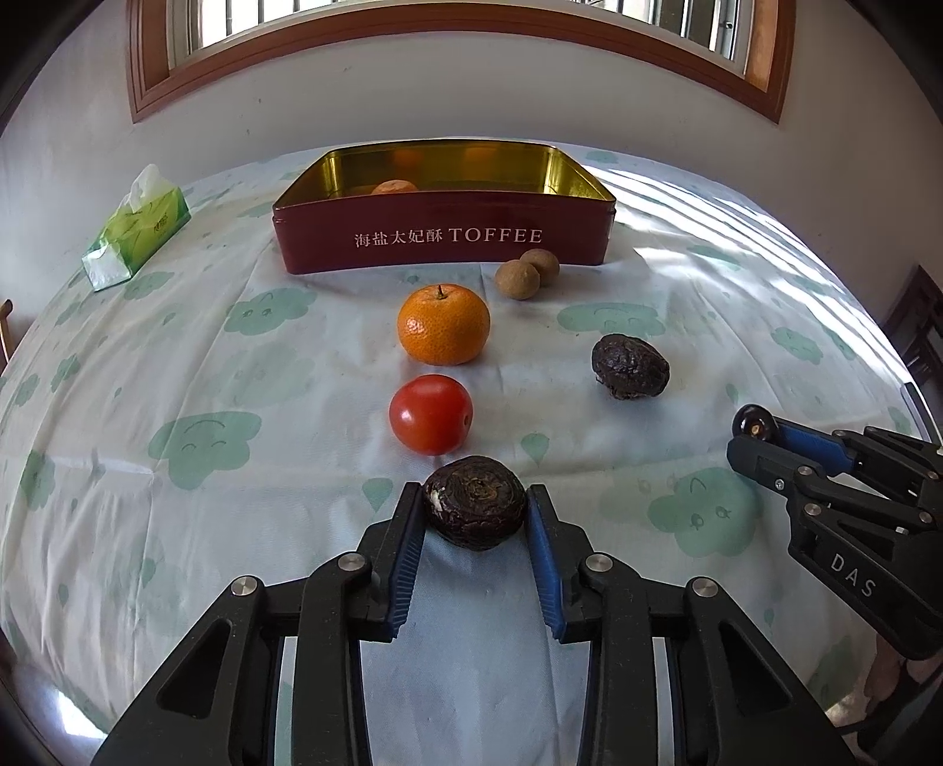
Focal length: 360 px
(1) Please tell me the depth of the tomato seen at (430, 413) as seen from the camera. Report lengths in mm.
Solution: Depth: 127mm.
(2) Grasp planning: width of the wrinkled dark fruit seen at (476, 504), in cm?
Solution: roughly 3cm
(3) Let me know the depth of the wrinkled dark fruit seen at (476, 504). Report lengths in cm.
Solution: Looks like 11cm.
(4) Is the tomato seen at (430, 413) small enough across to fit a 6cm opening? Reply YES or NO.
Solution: YES.
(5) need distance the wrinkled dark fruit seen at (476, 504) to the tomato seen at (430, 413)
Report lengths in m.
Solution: Close to 0.04m.
